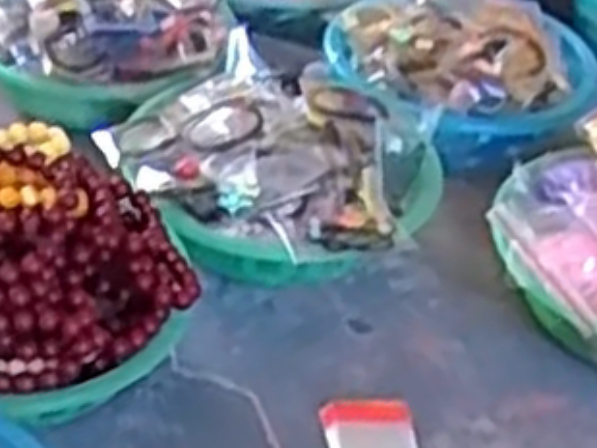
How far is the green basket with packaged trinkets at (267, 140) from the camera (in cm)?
101.9
